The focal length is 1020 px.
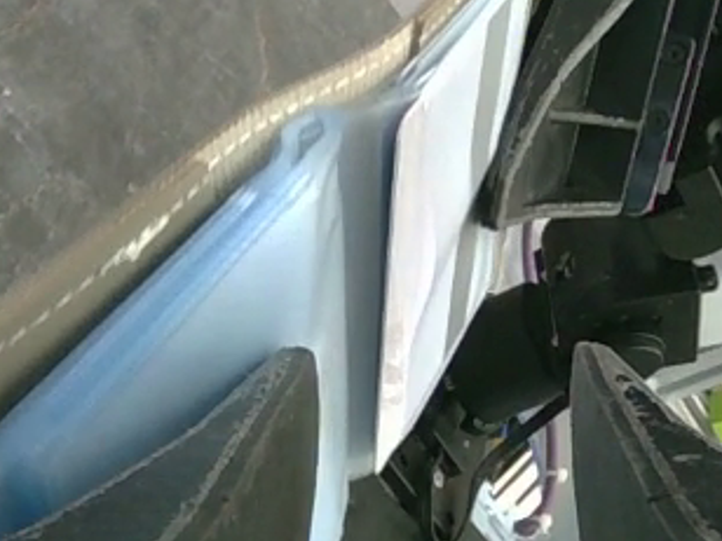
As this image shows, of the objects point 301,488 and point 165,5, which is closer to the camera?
point 301,488

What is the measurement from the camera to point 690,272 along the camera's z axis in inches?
17.56

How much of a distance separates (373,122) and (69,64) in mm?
282

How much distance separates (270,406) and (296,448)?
10 millimetres

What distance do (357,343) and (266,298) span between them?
0.040 m

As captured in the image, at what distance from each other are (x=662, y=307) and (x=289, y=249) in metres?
0.342

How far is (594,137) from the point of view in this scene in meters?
0.267

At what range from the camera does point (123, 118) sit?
0.415 metres

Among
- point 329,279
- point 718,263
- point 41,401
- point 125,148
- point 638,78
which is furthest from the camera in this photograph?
point 718,263

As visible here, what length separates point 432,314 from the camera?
7.90 inches

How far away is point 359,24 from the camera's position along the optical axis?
652 mm

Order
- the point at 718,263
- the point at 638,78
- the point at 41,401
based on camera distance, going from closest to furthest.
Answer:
the point at 41,401 < the point at 638,78 < the point at 718,263

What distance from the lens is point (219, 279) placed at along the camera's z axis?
127 millimetres

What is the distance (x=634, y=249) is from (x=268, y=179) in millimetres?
345

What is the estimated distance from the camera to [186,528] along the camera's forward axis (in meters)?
0.084

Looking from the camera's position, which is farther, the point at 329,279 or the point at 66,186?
the point at 66,186

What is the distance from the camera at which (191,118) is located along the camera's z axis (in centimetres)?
45.5

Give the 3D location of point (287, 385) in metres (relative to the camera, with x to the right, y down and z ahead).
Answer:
(-0.009, 0.014, 0.124)

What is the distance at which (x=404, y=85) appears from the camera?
0.155 m

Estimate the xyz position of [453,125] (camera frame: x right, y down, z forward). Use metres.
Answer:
(0.016, -0.025, 0.173)

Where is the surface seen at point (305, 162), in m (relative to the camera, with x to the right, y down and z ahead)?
(-0.007, -0.015, 0.142)

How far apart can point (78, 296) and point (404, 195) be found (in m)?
0.061
